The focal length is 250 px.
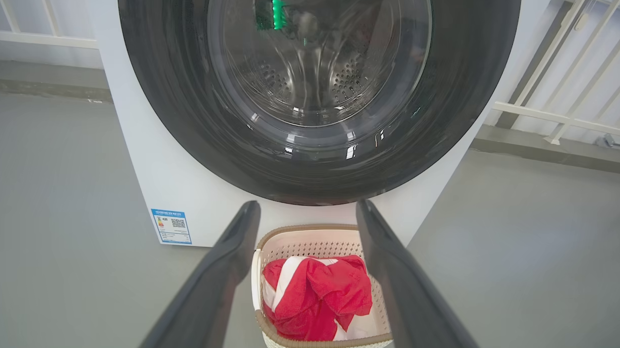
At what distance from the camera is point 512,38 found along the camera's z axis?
305mm

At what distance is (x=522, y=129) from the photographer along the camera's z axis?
1427 millimetres

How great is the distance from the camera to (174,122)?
368 mm

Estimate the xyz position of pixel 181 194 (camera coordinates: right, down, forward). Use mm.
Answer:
(-253, 40, 474)

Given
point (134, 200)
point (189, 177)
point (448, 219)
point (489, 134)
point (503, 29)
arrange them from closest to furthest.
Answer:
1. point (503, 29)
2. point (189, 177)
3. point (134, 200)
4. point (448, 219)
5. point (489, 134)

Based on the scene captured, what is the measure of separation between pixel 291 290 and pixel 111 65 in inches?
17.28

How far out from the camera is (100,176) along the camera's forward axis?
659mm

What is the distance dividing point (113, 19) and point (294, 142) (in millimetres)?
303

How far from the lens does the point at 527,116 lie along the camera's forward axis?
1.38 m

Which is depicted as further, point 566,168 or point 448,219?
point 566,168

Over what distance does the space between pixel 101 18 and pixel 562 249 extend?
1.46 metres

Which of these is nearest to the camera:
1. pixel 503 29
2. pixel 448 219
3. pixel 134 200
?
pixel 503 29

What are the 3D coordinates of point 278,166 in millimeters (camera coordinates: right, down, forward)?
(-57, -13, 455)

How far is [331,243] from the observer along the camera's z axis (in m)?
0.56

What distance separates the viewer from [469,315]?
1.900ft

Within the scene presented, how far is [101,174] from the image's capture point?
2.183 feet

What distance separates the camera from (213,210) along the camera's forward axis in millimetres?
502

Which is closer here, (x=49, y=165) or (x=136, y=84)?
(x=136, y=84)

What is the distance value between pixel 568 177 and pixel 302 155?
6.106ft

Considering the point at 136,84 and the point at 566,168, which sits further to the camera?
the point at 566,168

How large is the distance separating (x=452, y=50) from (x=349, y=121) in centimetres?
18.8

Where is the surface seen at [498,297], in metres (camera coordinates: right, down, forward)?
(0.524, 0.344, 0.645)

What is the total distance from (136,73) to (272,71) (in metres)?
0.19
